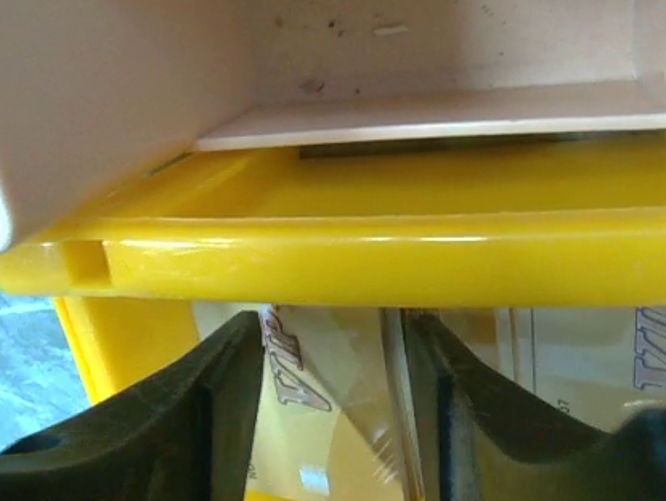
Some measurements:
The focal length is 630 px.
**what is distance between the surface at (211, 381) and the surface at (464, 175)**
57 mm

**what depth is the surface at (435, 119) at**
105 mm

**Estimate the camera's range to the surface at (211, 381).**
107 mm

